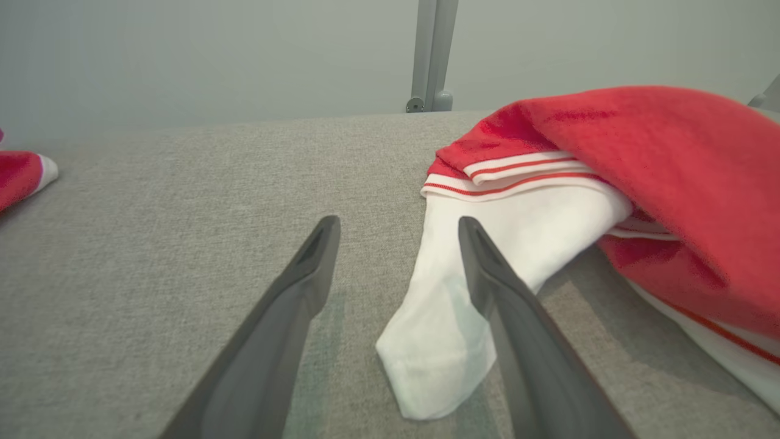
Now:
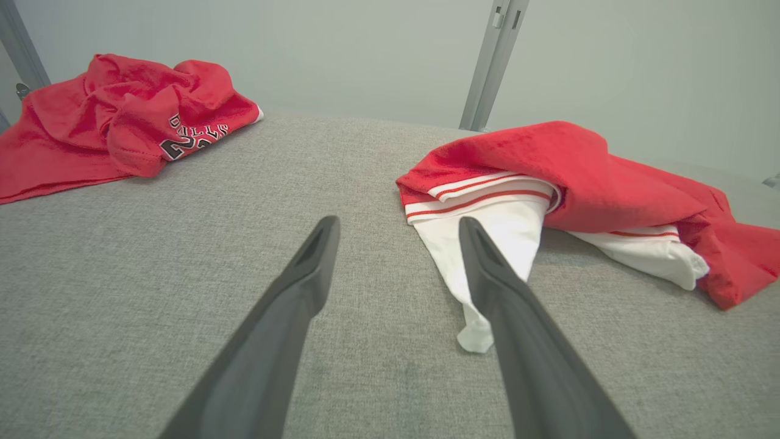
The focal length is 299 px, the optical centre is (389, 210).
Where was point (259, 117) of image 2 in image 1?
[47, 176]
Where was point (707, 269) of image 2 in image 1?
out of view
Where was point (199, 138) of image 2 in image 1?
out of view
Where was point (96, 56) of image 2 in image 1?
out of view
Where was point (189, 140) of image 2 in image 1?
out of view
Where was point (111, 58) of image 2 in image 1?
out of view
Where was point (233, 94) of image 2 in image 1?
out of view
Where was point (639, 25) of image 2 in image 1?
out of view
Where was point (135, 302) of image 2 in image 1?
out of view
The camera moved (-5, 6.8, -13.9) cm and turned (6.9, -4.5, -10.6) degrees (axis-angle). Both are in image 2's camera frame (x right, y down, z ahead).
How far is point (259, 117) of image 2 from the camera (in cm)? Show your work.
Match in image 1: (47, 176)
Lens distortion: too large to triangulate
Estimated depth ≈ 33.8 cm
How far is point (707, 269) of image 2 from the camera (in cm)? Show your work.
Match in image 1: out of view, so can't triangulate
Estimated depth ≈ 19.2 cm
